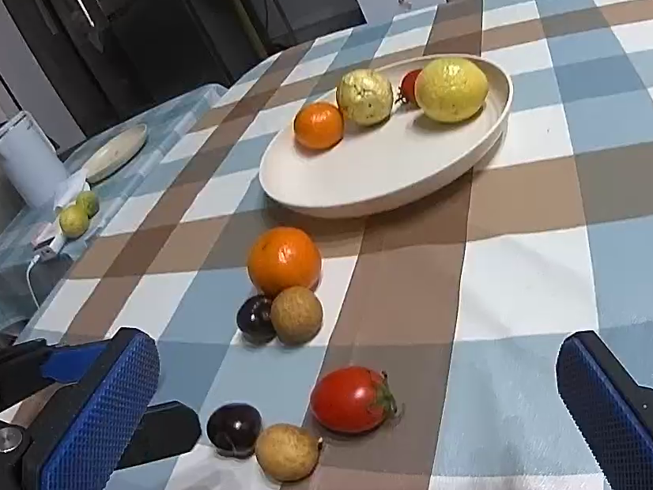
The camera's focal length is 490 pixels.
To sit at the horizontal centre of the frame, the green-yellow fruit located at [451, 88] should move left.
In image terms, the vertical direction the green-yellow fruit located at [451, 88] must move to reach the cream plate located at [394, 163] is down.
